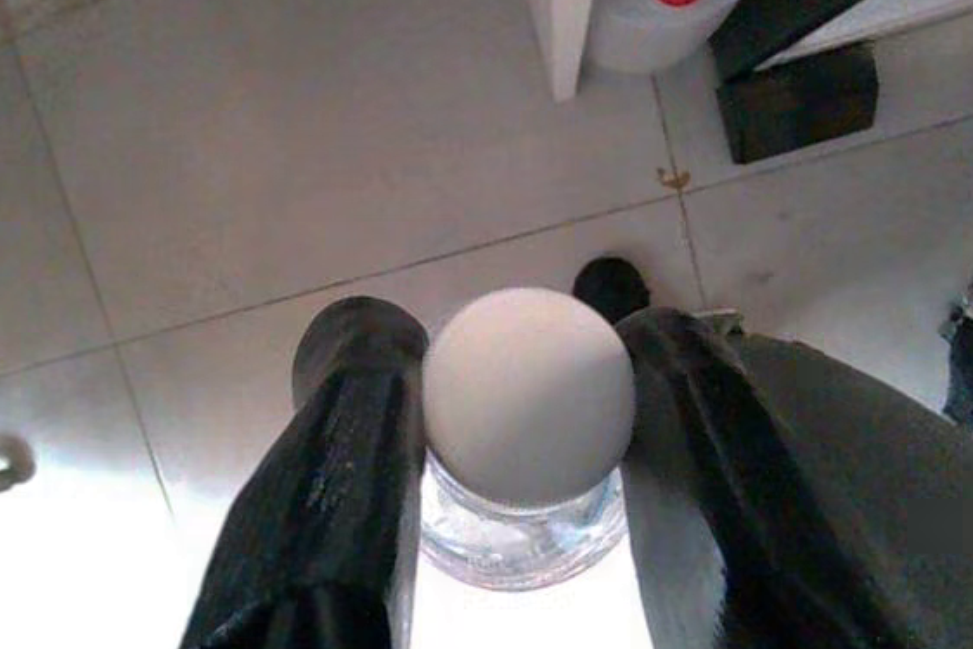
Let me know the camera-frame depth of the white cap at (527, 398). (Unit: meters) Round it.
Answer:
Close to 0.08 meters.
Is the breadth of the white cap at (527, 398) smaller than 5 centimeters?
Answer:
Yes.
